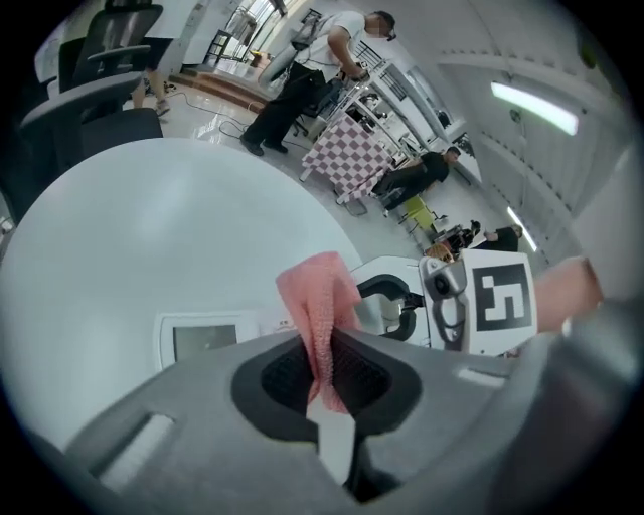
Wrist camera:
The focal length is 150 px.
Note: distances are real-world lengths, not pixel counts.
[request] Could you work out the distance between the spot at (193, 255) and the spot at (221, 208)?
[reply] 6.8 centimeters
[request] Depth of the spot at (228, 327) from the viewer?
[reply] 10.9 centimeters
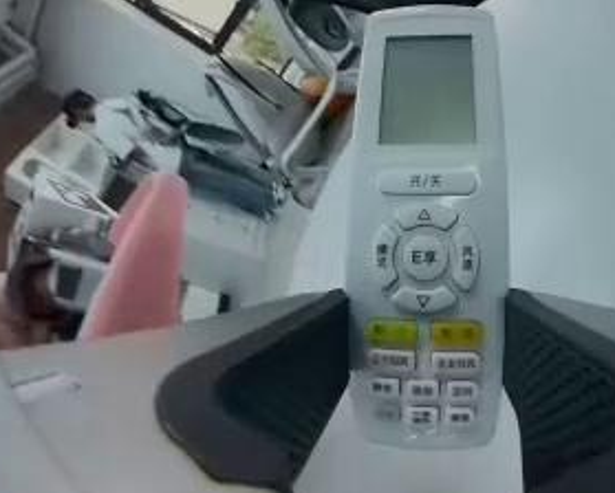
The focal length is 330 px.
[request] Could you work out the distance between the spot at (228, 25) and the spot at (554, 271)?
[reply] 329.2 centimeters
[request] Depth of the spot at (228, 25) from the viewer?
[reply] 264.9 centimeters
